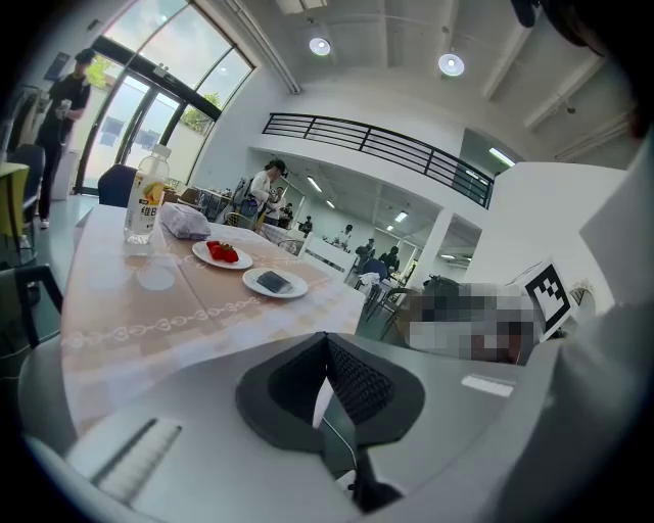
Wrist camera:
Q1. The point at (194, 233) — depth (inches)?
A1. around 13.1 inches

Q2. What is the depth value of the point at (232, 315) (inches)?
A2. around 7.7 inches

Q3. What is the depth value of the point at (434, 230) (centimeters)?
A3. around 266.1 centimeters

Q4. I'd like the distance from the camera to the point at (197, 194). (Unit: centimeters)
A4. around 248.5 centimeters

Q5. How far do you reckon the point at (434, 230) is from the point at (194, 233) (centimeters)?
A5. around 345.0 centimeters

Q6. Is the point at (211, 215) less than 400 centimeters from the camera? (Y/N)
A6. Y

